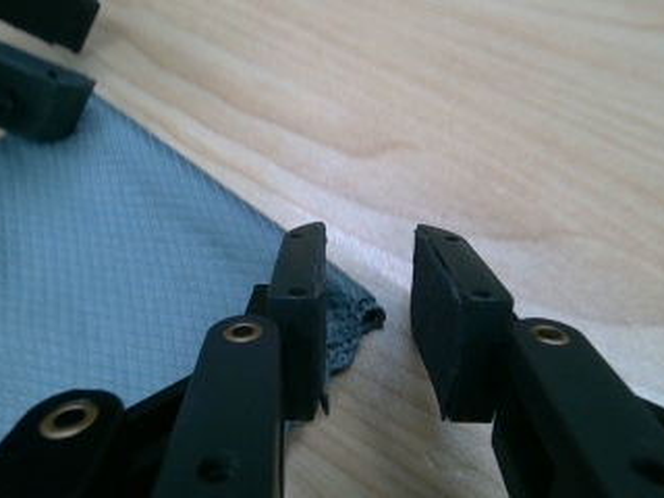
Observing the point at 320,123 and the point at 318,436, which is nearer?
the point at 318,436

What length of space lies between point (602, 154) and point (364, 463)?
0.359 ft

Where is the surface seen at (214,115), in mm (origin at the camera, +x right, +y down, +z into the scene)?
(-39, -45, 151)

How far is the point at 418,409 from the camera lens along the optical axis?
10.2 centimetres

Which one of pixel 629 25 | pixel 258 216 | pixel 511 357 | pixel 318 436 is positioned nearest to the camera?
pixel 511 357

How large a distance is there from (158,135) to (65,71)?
1.22 inches

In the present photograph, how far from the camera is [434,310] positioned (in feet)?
0.265

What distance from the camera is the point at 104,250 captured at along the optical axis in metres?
0.125

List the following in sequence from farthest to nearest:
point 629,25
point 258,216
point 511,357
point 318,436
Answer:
1. point 629,25
2. point 258,216
3. point 318,436
4. point 511,357

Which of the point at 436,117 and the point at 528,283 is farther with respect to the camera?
the point at 436,117

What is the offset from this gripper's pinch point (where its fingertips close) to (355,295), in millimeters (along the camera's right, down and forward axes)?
(-3, 5, -4)

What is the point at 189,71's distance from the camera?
16.2cm

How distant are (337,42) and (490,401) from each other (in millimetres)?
137

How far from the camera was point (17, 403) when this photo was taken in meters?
0.094

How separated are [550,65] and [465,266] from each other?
0.359 feet

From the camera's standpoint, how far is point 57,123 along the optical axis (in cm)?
13.6

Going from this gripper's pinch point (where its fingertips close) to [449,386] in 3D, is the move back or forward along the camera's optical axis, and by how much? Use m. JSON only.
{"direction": "back", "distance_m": 0.038}

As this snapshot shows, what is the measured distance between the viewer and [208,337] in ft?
0.224

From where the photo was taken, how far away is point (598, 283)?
0.371 feet

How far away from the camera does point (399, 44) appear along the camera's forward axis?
6.32 inches

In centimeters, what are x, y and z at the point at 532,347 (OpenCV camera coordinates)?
(2.8, 1.4, 6.4)

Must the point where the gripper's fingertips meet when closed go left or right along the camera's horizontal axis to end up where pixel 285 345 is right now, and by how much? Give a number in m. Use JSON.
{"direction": "left", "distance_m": 0.017}

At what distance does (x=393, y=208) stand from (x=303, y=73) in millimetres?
64

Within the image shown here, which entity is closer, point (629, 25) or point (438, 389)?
point (438, 389)

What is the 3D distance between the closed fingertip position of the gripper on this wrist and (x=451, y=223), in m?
0.030

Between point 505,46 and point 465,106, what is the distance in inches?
1.28

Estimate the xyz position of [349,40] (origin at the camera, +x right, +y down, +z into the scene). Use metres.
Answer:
(0.006, -0.076, 0.164)
